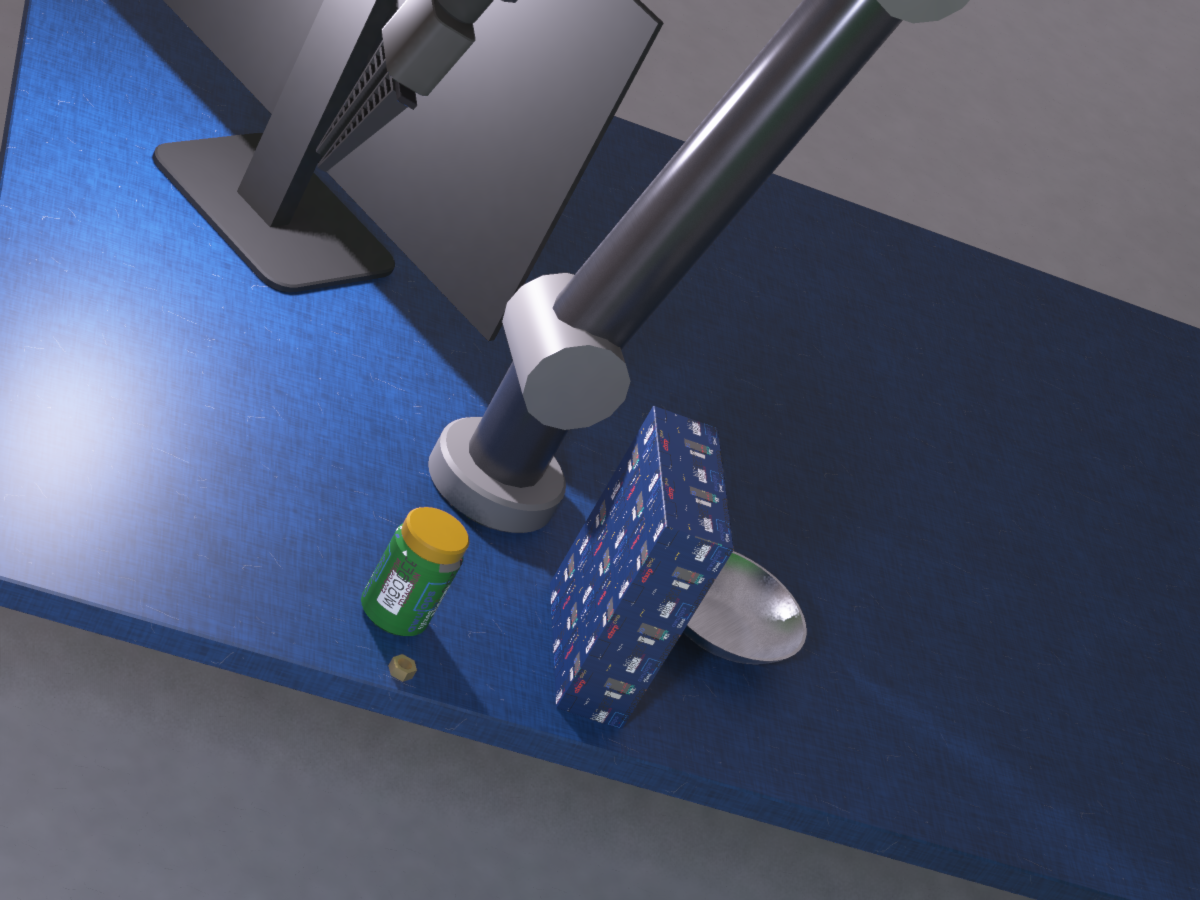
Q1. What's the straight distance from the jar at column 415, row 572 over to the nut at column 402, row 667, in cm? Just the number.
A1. 8

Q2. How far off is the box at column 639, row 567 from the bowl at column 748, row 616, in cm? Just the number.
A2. 32

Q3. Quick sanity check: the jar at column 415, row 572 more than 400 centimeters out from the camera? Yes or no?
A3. No.

